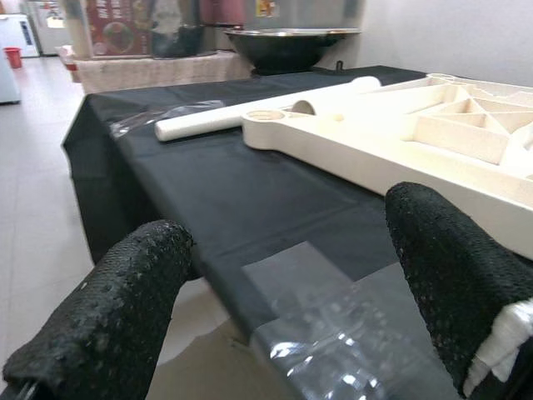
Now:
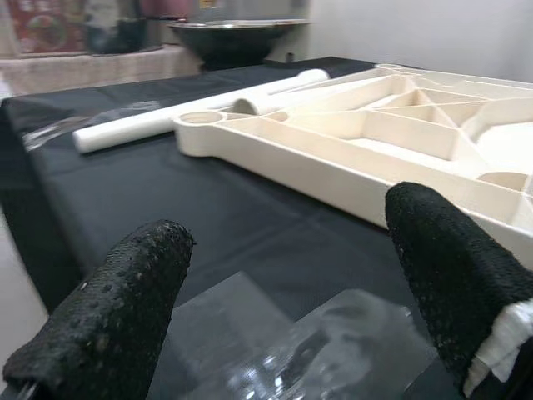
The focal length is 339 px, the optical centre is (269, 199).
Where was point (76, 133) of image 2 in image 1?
[157, 124]
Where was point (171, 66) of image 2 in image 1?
[223, 70]
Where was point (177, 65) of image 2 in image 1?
[230, 69]
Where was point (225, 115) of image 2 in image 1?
[287, 114]
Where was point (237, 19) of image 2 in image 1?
[291, 27]
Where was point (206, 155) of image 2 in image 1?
[269, 148]
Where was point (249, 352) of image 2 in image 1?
[318, 299]
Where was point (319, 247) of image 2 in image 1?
[373, 228]
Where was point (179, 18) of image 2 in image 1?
[235, 26]
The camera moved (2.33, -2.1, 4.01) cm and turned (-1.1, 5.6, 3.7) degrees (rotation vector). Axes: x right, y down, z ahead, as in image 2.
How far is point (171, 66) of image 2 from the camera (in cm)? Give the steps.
Same point in image 1: (223, 70)
Lens distortion: small
Without the rotation = (223, 70) rotated by (1.1, -5.6, -3.7) degrees = (179, 64)
Parallax in x = 179 − 171 = 8 px, too small to triangulate
Depth by eye ≈ 116.2 cm
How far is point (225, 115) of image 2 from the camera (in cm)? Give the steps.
Same point in image 1: (287, 114)
Lens distortion: small
Without the rotation = (287, 114) rotated by (1.1, -5.6, -3.7) degrees = (248, 107)
Parallax in x = 248 − 225 = 23 px
Pixels from centre = 248 − 269 = -21 px
Depth = (focal length × move right − pixels from centre × move ahead) ÷ parallax = (339 × 2.33 − (-21) × 4.01) ÷ 23 = (789.87 − (-84.21)) ÷ 23 = 874.08 ÷ 23 = 38.0 cm
